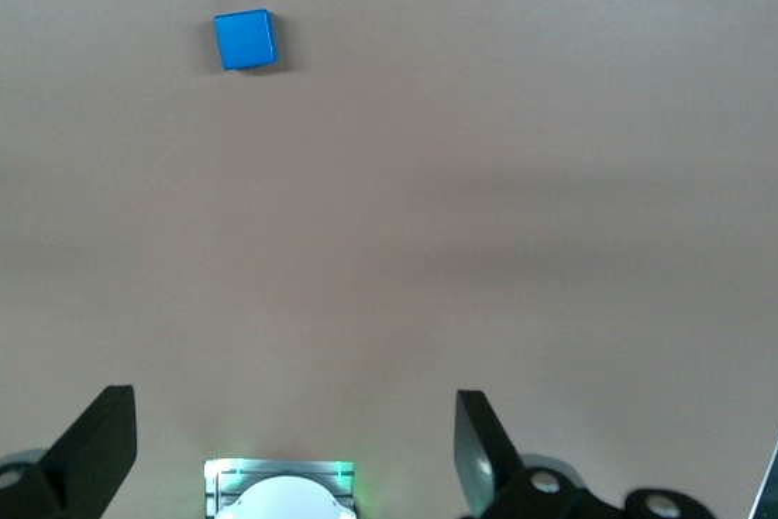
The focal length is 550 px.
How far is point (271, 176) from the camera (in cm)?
59.6
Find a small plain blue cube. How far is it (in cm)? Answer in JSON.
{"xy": [244, 33], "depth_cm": 50.7}
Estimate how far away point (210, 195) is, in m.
0.600
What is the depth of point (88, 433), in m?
0.123
